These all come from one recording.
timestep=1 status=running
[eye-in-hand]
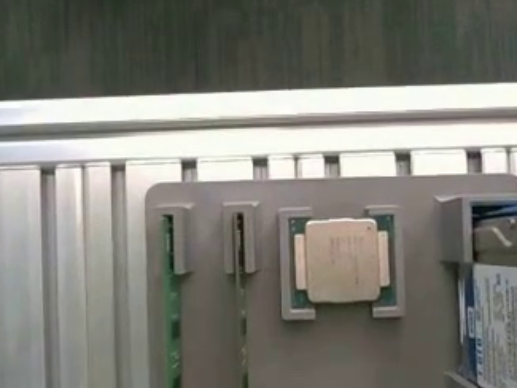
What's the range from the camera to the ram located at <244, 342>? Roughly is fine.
about 333 millimetres
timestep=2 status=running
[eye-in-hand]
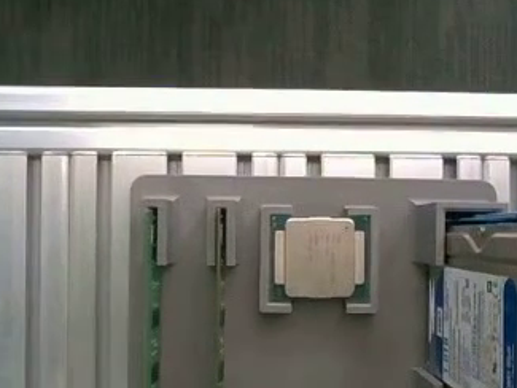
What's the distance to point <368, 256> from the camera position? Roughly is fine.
about 342 millimetres
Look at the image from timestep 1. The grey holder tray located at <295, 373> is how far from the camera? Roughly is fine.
about 333 millimetres
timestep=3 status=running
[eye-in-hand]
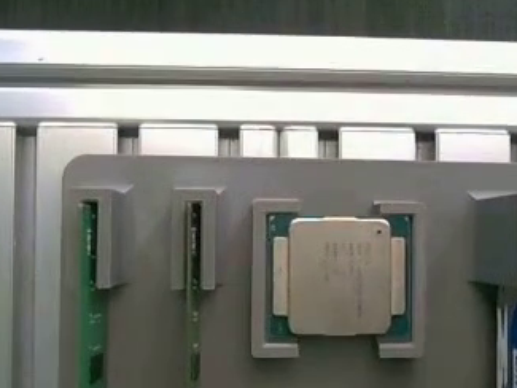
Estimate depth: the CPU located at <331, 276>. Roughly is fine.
about 229 millimetres
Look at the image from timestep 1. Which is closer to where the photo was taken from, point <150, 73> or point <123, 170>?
point <123, 170>
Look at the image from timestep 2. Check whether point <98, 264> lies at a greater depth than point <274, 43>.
nope
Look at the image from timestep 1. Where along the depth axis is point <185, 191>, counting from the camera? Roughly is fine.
about 346 millimetres
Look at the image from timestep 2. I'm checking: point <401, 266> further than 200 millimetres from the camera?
yep
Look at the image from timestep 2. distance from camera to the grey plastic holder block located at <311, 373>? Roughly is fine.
about 347 millimetres
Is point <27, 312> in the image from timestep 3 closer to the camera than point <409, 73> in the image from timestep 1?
yep
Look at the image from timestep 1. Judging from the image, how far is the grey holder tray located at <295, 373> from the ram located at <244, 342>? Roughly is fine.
about 32 millimetres
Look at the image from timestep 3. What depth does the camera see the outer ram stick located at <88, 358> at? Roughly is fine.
about 218 millimetres
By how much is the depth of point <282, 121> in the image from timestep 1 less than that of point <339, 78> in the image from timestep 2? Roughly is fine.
863 millimetres
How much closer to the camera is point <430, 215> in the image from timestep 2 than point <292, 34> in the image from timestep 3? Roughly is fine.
790 millimetres
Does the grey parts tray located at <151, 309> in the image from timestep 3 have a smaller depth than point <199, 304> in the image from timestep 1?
yep
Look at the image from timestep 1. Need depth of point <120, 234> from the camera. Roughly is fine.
about 353 millimetres
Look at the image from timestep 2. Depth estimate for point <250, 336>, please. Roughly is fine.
about 347 millimetres
